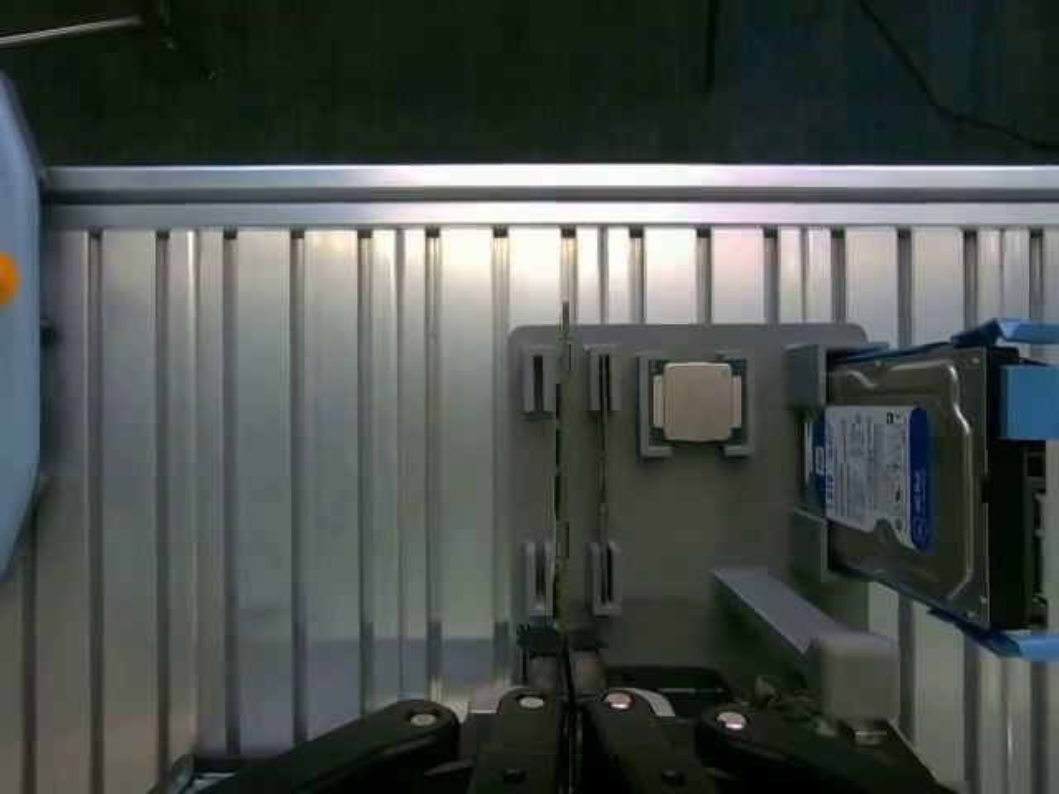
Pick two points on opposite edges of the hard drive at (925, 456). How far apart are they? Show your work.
Real span ≈ 10.2 cm
Edge pixels: (923, 350), (928, 604)
Apparent span = sqrt((928 - 923)^2 + (604 - 350)^2) = 254 px
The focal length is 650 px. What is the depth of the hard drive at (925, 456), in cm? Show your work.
Distance from the camera = focal length * real span / apparent span = 650 * 10.2 / 254 = 26.1 cm
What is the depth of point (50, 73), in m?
1.240
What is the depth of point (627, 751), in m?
0.089
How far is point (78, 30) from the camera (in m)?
1.117
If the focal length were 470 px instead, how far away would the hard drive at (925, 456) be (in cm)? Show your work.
Distance from the camera = focal length * real span / apparent span = 470 * 10.2 / 254 = 18.9 cm
